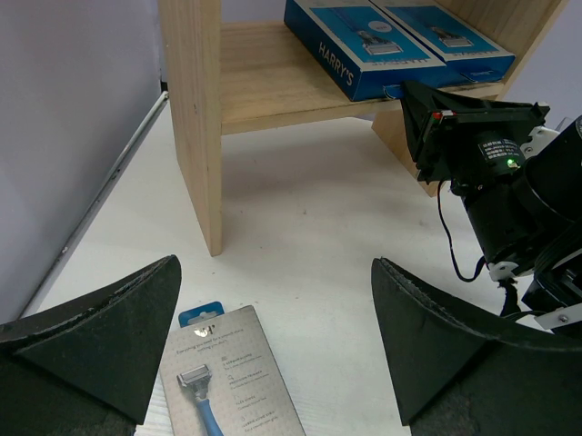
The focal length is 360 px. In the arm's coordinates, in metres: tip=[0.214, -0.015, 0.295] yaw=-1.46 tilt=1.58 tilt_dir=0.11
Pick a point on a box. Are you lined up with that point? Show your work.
Box: pixel (479, 61)
Where the gripper would land, going straight down: (247, 405)
Gap right in the picture: about 0.229 m
Gap up in the picture: about 0.325 m
Picture right, in the arm's axes = (cos(yaw), sin(yaw)) = (cos(-1.46), sin(-1.46)) = (0.111, -0.994)
Picture up, in the arm's axes = (-sin(yaw), cos(yaw)) = (0.994, 0.111)
Move = gap right * picture right + gap up * picture up = 0.229 * (0.111, -0.994) + 0.325 * (0.994, 0.111) = (0.348, -0.192) m
New position = tip + move = (0.214, -0.015) + (0.348, -0.192) = (0.562, -0.207) m
Distance to move = sqrt(0.348^2 + (-0.192)^2) = 0.397 m
Lined up (within 0.02 m)? 0.397 >= 0.02, so no
